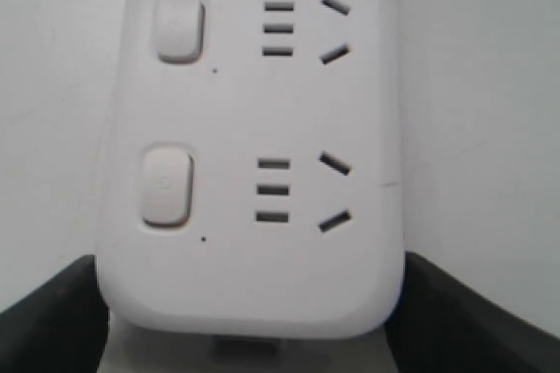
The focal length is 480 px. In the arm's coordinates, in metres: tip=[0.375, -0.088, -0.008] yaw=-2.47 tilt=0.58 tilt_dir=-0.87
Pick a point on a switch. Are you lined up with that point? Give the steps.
Switch: at (179, 10)
Going straight down, the gripper lands at: (251, 308)
Offset right in the picture: about -0.017 m
Offset up in the picture: about 0.066 m
Picture right, in the arm's axes = (cos(yaw), sin(yaw)) = (cos(-2.47), sin(-2.47)) = (-0.783, -0.622)
Picture up, in the arm's axes = (-sin(yaw), cos(yaw)) = (0.622, -0.783)
Move = offset right * picture right + offset up * picture up = -0.017 * (-0.783, -0.622) + 0.066 * (0.622, -0.783) = (0.054, -0.041) m
Goal = tip + move = (0.375, -0.088) + (0.054, -0.041) = (0.429, -0.129) m
Distance to move = sqrt(0.054^2 + (-0.041)^2) = 0.068 m
Lined up (within 0.02 m)? 0.068 >= 0.02, so no
